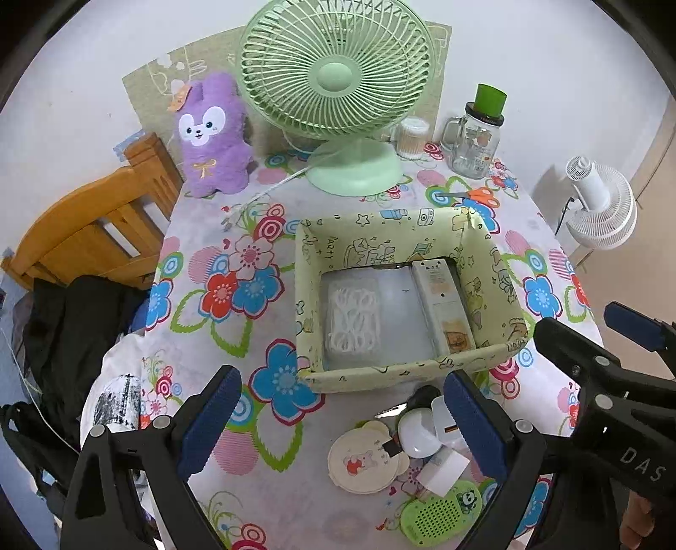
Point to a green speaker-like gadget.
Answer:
(439, 510)

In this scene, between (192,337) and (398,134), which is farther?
(398,134)

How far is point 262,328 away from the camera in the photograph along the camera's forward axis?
0.300 meters

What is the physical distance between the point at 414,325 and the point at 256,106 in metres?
0.325

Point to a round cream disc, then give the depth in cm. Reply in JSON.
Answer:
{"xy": [359, 458], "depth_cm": 22.4}

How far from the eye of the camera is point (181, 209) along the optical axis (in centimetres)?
40.8

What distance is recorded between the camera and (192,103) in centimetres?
28.5

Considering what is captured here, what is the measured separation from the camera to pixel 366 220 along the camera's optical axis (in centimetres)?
24.7

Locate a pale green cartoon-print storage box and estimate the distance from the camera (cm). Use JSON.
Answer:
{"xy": [414, 372], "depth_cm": 18.2}

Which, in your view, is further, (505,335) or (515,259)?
(515,259)

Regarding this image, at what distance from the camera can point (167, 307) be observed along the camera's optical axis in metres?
0.317

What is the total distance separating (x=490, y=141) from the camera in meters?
0.337

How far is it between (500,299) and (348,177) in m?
0.299

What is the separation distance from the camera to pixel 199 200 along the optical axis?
1.364 ft

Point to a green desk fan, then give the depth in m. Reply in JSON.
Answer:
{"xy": [338, 85], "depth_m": 0.197}

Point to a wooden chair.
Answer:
(93,228)

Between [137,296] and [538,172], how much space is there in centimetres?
135.3

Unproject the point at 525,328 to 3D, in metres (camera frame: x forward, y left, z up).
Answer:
(0.184, -0.162, -0.029)

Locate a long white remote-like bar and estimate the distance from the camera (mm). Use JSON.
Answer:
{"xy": [444, 308], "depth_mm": 272}

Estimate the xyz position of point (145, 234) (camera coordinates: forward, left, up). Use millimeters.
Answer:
(514, 503, 158)

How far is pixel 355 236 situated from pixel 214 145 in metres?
0.293

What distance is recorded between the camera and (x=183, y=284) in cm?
33.3

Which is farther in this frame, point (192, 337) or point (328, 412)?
point (192, 337)
